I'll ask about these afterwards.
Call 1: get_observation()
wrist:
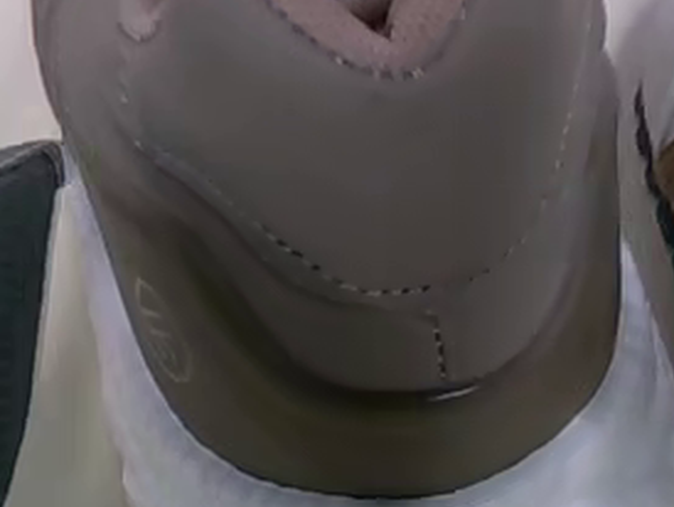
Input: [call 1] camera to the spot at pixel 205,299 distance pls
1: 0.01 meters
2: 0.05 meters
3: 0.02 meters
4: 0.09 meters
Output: 4
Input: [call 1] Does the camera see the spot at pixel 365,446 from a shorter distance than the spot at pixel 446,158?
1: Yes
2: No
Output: 2
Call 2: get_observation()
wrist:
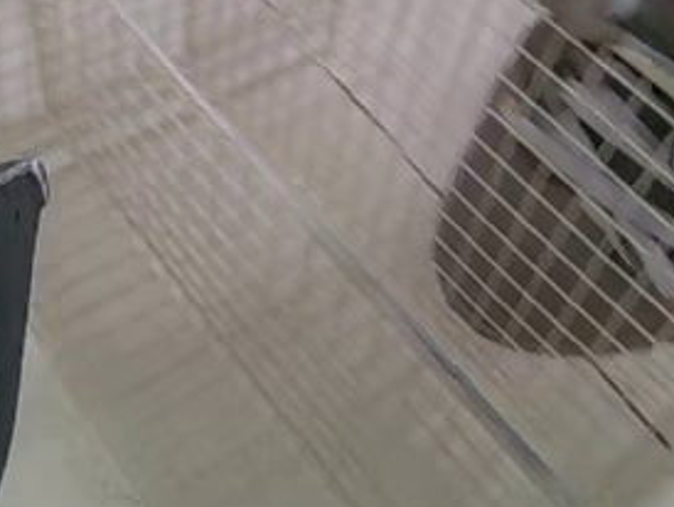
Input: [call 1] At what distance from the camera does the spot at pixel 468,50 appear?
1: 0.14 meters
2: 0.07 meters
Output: 2
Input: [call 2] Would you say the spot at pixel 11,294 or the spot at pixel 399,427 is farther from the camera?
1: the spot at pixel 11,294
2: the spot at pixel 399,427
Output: 2
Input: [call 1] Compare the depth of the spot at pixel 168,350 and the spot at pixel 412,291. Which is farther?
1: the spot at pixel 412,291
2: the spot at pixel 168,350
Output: 2
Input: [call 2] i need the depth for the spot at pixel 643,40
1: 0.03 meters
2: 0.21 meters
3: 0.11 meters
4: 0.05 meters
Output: 2
